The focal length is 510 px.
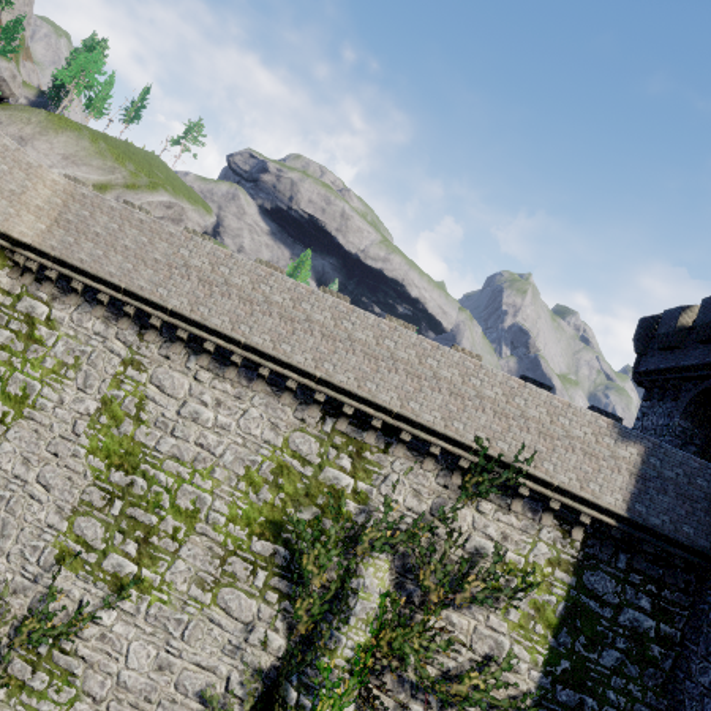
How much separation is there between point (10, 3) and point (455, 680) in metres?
90.5

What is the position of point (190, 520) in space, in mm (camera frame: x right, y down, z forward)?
(-5151, 5044, 16508)

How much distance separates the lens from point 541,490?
1613cm

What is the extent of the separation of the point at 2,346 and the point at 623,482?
67.3ft

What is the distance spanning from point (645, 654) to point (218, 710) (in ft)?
41.6

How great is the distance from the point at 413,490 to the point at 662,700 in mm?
9289

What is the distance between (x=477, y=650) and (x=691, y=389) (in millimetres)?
12782

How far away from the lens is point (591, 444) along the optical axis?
1620 cm

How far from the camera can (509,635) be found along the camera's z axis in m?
16.2

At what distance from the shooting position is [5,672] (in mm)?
15947

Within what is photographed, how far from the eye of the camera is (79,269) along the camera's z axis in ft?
55.0

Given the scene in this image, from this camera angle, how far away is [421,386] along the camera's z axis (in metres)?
16.4

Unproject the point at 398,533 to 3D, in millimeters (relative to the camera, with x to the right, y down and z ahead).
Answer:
(1328, 5318, 16125)

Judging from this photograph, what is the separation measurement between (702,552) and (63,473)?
19.8 m

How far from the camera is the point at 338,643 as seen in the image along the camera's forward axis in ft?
51.0

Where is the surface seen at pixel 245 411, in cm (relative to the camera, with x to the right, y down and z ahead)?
(-358, 174, 1681)

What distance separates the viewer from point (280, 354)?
16.5 metres

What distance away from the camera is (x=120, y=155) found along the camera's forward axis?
56240mm
